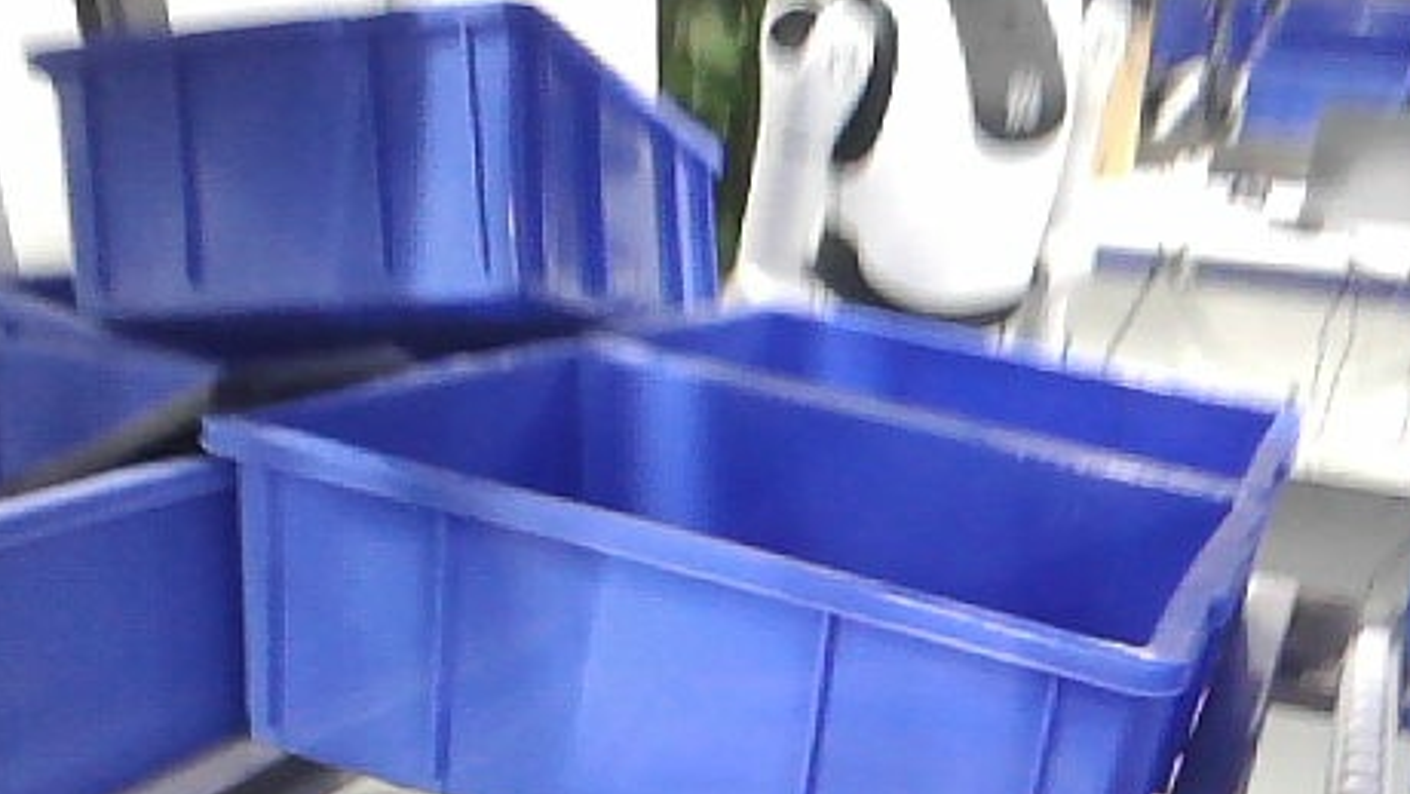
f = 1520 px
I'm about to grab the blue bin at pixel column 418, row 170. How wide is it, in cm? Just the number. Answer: 19
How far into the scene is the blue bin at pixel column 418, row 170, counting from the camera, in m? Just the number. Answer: 0.97
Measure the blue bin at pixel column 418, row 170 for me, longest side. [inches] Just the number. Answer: 19
